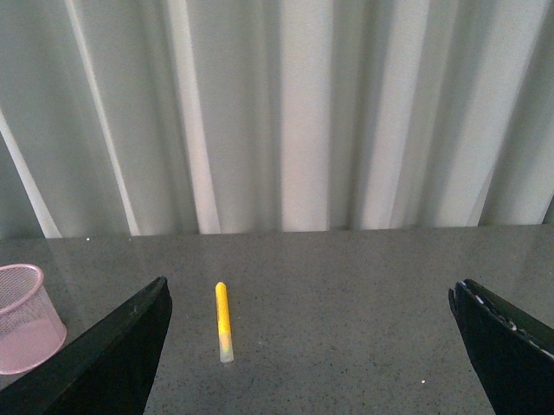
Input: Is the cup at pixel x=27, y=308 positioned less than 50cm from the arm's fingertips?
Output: Yep.
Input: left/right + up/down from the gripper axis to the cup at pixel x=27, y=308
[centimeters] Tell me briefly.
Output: You'd move 28.4cm to the left and 21.1cm down.
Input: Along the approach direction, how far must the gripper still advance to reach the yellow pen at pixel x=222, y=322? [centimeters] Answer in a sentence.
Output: The yellow pen at pixel x=222, y=322 lies ahead of the gripper tips, along the gripper axis, by 24.6cm.
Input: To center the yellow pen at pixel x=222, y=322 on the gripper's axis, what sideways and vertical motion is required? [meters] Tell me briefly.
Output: Move the gripper 0.081m to the left and 0.286m down.
